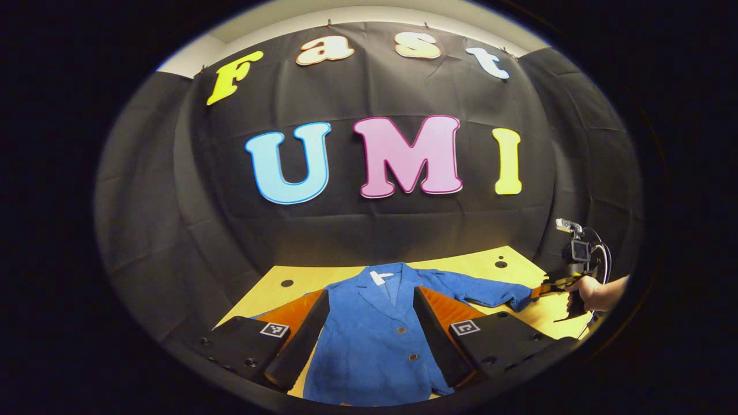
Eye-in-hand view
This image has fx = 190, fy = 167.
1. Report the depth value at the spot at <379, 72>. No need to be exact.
About 18 inches.
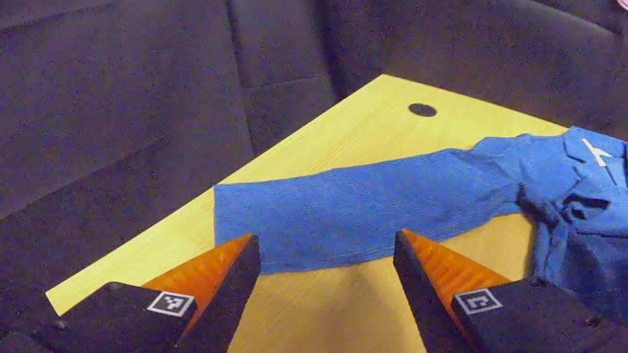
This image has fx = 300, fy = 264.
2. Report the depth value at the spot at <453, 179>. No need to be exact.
About 12 inches.
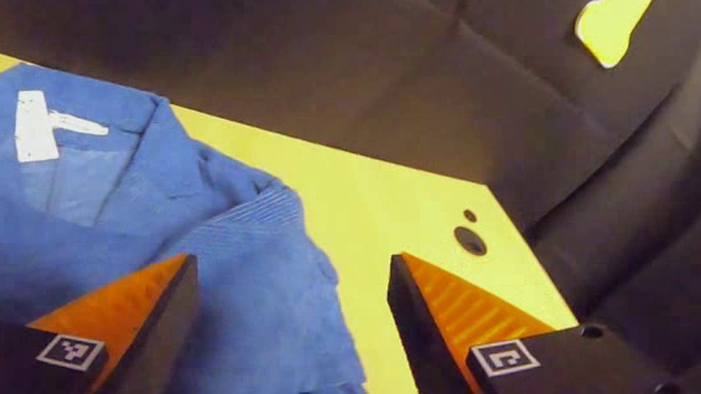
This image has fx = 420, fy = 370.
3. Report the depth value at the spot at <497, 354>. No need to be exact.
About 3 inches.
